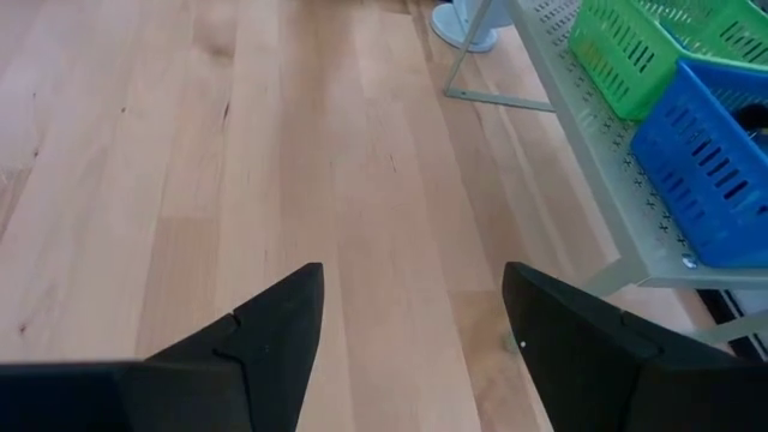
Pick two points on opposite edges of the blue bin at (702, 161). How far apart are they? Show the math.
Actual size ≈ 11.0 cm
Edge pixels: (699, 63), (699, 257)
Size in pixels = 257 - 63 = 194 px
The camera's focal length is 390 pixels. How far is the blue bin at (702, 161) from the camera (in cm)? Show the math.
Depth = focal length * actual size / size in pixels = 390 * 11.0 / 194 = 22.1 cm
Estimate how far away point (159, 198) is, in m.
0.32
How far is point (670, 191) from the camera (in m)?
0.23
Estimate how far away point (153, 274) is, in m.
0.28
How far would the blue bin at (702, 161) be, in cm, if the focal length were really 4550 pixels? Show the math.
Depth = focal length * actual size / size in pixels = 4550 * 11.0 / 194 = 258.0 cm
